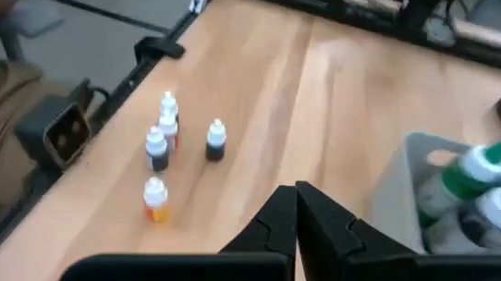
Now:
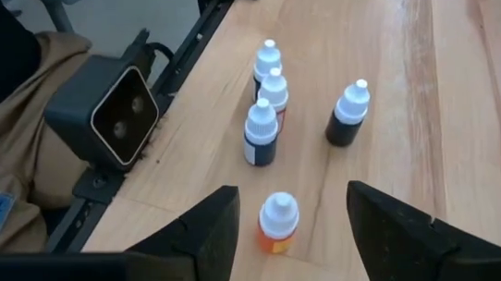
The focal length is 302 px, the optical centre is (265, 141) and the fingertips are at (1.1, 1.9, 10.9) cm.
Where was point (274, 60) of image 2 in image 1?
[170, 105]
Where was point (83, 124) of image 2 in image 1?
[39, 135]
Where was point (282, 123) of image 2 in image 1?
[175, 144]
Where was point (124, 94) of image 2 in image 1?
[67, 119]
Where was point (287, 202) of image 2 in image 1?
[157, 184]
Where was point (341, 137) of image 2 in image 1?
[211, 155]
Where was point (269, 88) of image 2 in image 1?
[163, 122]
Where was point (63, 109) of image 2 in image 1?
[27, 125]
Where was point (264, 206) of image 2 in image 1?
[146, 187]
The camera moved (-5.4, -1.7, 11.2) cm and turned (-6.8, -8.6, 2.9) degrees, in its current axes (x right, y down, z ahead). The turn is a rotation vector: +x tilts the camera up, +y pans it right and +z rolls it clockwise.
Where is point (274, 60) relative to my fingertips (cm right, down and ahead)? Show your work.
Match in image 1: (170, 105)
Lens distortion: small
Corrected for the turn = (170, 105) rotated by (6.8, 8.6, -2.9) degrees = (214, 74)
Parallax in x = 214 - 274 = -60 px
Pixels from centre = 214 - 265 = -51 px
Depth = (focal length * move right - pixels from centre * move ahead) / parallax = (302 * (-5.4) - (-51) * 11.2) / (-60) = (-1630.8 - (-571.2)) / (-60) = -1059.6 / (-60) = 17.7 cm
Right of the camera = (x - centre x) * depth / focal length = (274 - 265) * 17.7 / 302 = 0.5 cm
Down from the camera = (y - centre y) * depth / focal length = (60 - 141) * 17.7 / 302 = -4.7 cm
From the fingertips = (right, down, depth) - fingertips = (0.5, -4.7, 17.7) - (1.1, 1.9, 10.9) = (-0.6, -6.6, 6.8) cm
Is that point where the fingertips would close? no
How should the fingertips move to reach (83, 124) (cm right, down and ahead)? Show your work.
Match in image 1: (39, 135)
Lens distortion: small, but the shift is too small to rely on once the turn is undone
Estimated depth ≈ 13.5 cm
Right of the camera = (x - centre x) * depth / focal length = (83 - 265) * 13.5 / 302 = -8.1 cm
Down from the camera = (y - centre y) * depth / focal length = (124 - 141) * 13.5 / 302 = -0.8 cm
From the fingertips = (right, down, depth) - fingertips = (-8.1, -0.8, 13.5) - (1.1, 1.9, 10.9) = (-9.2, -2.7, 2.6) cm
Is that point where the fingertips would close? no
